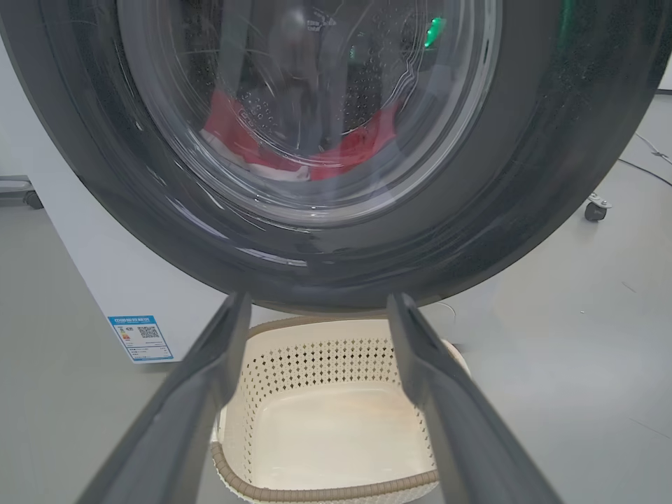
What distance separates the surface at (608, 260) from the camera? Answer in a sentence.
I'd say 33.7in.
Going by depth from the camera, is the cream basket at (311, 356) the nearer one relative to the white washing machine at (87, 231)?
No
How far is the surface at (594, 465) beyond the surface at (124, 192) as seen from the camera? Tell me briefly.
Around 7.2in, I think.
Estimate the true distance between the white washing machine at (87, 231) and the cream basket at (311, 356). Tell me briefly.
About 12.1in apart.
